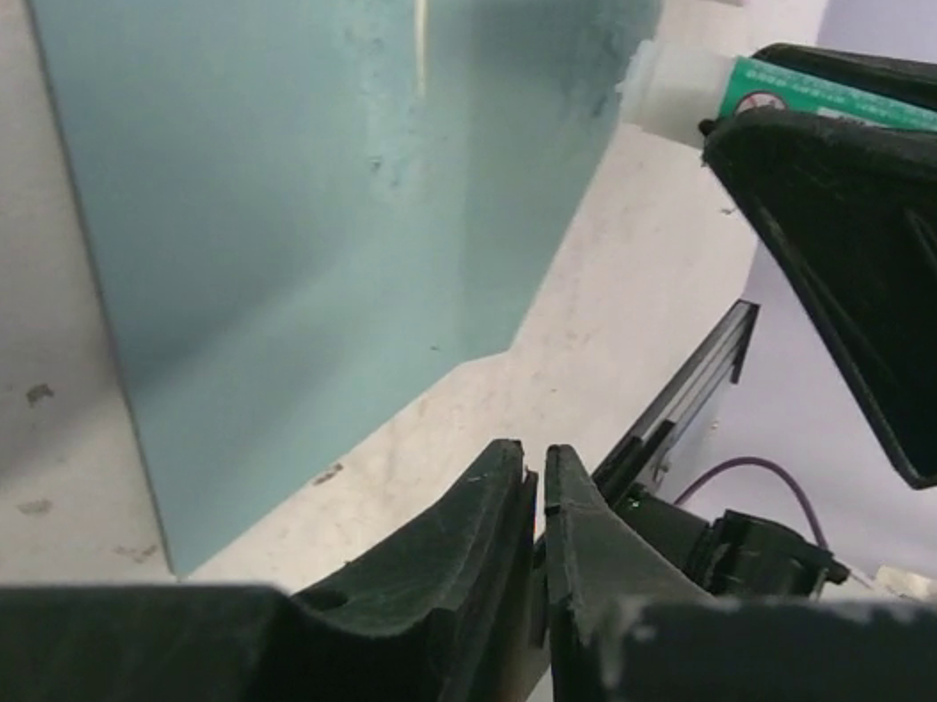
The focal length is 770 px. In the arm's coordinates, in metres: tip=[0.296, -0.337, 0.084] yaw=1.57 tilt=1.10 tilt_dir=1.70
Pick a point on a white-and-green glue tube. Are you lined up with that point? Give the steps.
White-and-green glue tube: pixel (688, 86)
Where the gripper would land if lowered straight down: (269, 347)
Offset right in the picture ≈ 0.051 m
Offset up in the picture ≈ 0.055 m
Picture right, in the arm's axes = (cos(yaw), sin(yaw)) = (cos(1.57), sin(1.57)) = (0.001, 1.000)
Picture up, in the arm's axes = (-sin(yaw), cos(yaw)) = (-1.000, 0.001)
Move = offset right · picture right + offset up · picture up = 0.051 · (0.001, 1.000) + 0.055 · (-1.000, 0.001) = (-0.055, 0.051) m
Goal = tip + move = (0.296, -0.337) + (-0.055, 0.051) = (0.241, -0.286) m
Distance to move = √((-0.055)² + 0.051²) = 0.075 m
Lined up (within 0.02 m)? 0.075 ≥ 0.02, so no
